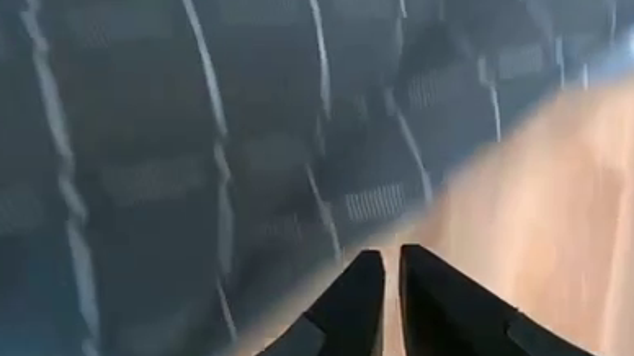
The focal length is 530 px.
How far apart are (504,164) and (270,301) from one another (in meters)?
0.099

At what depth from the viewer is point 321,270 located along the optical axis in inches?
6.61

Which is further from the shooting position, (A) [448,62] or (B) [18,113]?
(A) [448,62]

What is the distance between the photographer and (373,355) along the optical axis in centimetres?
6.5

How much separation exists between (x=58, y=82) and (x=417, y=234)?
4.75 inches

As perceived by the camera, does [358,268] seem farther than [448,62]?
No

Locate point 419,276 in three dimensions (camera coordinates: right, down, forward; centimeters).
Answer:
(1.7, 1.7, 8.8)

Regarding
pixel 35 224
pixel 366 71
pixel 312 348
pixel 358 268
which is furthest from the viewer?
pixel 366 71

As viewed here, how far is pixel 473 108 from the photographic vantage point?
0.197m

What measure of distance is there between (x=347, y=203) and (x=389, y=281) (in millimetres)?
31

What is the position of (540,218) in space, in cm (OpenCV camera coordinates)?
(8.4, 1.5, 19.4)

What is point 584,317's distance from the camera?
192mm

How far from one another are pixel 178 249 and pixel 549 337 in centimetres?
11.9

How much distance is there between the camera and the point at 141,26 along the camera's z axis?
0.169 meters

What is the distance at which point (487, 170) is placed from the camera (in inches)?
7.49

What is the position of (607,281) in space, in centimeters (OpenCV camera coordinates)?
(11.3, 4.0, 19.8)

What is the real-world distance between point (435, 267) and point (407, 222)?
0.084 metres

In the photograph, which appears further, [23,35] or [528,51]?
[528,51]

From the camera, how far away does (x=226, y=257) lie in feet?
0.539

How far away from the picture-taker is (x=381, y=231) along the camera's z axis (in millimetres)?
175

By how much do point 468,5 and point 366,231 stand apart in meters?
0.097

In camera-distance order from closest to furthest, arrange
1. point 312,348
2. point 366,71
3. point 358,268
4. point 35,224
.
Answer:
point 312,348 → point 358,268 → point 35,224 → point 366,71

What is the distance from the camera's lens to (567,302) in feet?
0.625
